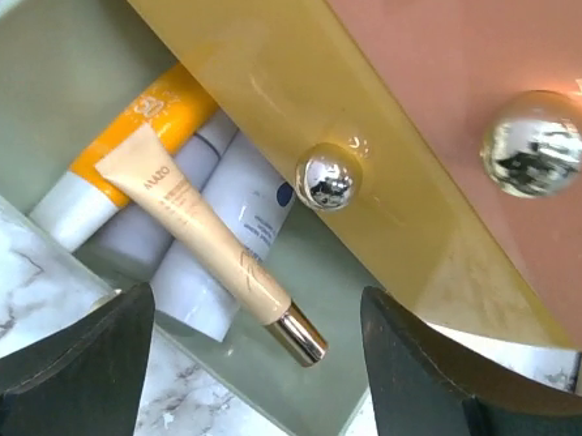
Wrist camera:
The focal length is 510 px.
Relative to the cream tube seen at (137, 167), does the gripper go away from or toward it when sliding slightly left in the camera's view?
toward
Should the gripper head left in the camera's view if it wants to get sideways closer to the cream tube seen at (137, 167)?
yes
